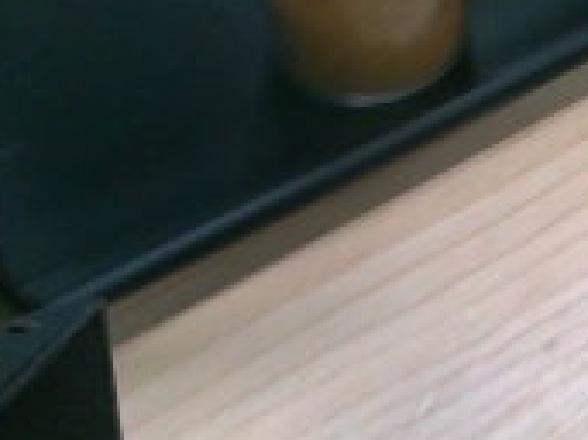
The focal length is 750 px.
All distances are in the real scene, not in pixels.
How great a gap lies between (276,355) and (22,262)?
6.5cm

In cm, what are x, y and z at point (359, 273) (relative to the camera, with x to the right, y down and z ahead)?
(1.5, 1.2, 17.2)

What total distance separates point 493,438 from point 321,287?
0.169 ft

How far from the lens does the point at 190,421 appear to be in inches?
6.29

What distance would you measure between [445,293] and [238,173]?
0.058 metres

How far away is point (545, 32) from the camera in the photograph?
0.196 m

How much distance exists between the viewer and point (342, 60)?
0.190 m

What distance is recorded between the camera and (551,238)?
16.8 cm

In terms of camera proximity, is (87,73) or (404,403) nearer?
(404,403)

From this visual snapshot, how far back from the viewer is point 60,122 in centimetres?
20.7

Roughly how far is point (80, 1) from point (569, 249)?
0.159 metres

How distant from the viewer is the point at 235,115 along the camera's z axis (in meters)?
0.198

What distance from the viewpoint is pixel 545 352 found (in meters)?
0.154

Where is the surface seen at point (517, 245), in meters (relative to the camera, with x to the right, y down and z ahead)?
(0.052, 0.006, 0.169)

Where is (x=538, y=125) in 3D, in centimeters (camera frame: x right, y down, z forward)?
(6.2, -2.4, 18.7)

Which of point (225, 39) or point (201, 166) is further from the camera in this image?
point (225, 39)

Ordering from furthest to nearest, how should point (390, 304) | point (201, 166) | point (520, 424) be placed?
point (201, 166) > point (390, 304) > point (520, 424)

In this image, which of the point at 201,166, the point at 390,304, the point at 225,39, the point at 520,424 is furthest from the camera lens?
the point at 225,39

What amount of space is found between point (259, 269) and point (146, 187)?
3.6 cm

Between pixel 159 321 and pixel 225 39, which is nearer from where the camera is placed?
pixel 159 321

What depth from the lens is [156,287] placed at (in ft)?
0.588

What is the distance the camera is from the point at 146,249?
0.175 metres
